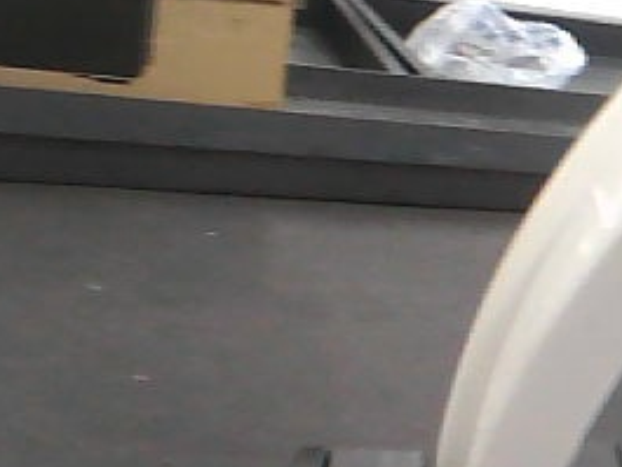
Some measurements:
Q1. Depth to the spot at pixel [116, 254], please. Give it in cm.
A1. Depth: 84 cm.

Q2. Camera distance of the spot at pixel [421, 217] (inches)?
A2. About 39 in.

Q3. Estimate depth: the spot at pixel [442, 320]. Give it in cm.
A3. About 82 cm from the camera.

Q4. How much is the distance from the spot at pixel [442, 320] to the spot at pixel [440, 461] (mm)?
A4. Roughly 717 mm in a straight line.

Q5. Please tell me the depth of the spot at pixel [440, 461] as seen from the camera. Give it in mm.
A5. Looks like 106 mm.

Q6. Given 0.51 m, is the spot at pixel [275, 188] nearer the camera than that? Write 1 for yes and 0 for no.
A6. 0

